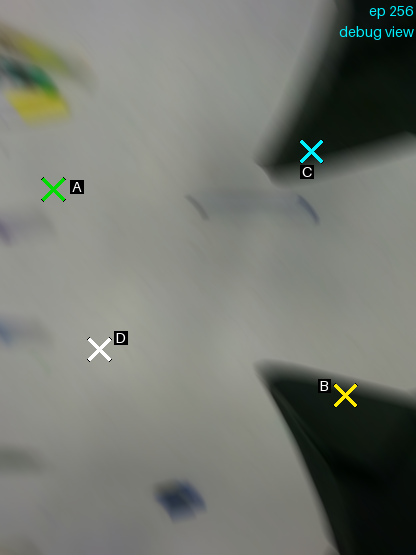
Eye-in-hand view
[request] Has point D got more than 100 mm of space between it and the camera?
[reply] yes
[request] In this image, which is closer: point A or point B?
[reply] point B
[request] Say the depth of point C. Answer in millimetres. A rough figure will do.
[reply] 119 mm
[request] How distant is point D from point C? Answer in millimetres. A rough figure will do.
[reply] 230 mm
